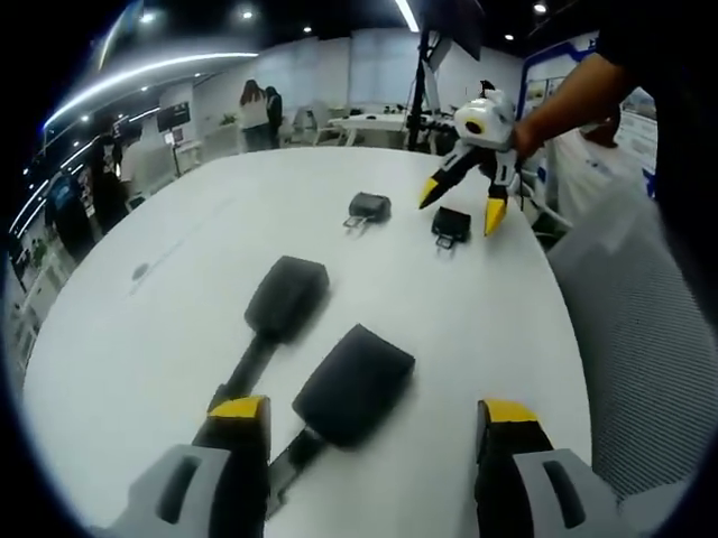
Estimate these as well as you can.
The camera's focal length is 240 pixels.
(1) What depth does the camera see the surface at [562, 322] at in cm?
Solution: 20.2 centimetres
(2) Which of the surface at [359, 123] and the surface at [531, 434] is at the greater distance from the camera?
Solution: The surface at [359, 123]
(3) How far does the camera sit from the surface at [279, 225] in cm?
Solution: 32.6 centimetres
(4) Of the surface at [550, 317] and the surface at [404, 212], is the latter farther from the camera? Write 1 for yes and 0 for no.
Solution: 1
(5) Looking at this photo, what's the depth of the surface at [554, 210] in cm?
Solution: 72.2 centimetres
